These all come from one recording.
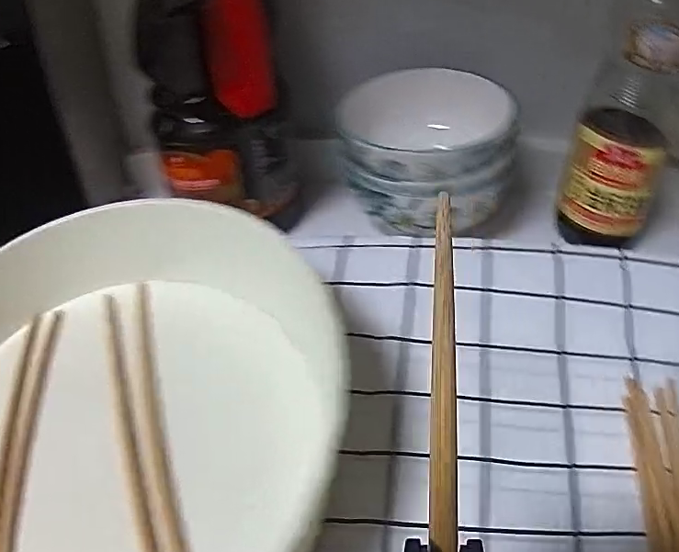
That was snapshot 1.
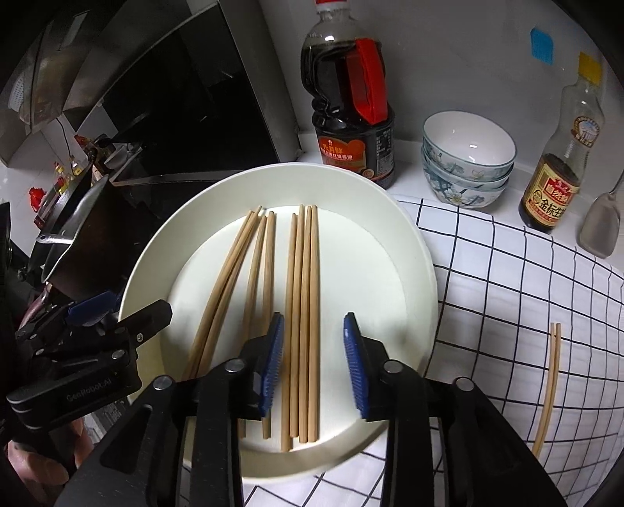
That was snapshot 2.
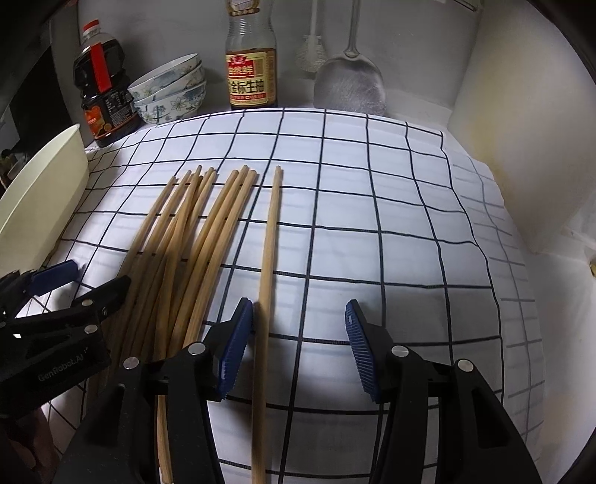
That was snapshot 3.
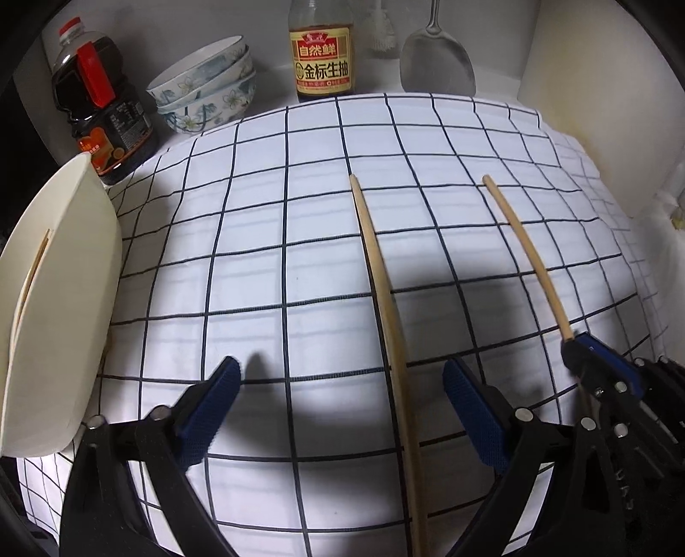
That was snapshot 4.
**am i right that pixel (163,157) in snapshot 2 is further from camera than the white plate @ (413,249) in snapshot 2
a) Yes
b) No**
a

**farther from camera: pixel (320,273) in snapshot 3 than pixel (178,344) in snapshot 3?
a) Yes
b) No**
a

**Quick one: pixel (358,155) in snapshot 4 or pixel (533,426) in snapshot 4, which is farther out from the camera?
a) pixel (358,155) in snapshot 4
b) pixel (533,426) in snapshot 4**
a

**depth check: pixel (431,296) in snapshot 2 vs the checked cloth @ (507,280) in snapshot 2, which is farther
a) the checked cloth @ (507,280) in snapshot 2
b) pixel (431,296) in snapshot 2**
a

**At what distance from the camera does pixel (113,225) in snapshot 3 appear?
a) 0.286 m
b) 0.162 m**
b

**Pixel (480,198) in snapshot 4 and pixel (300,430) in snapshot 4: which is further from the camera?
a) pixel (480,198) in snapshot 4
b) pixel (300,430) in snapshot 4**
a

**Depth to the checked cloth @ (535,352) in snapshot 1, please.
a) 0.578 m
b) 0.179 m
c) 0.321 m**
c

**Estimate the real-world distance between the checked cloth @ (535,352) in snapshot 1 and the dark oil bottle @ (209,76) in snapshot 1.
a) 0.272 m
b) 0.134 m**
a

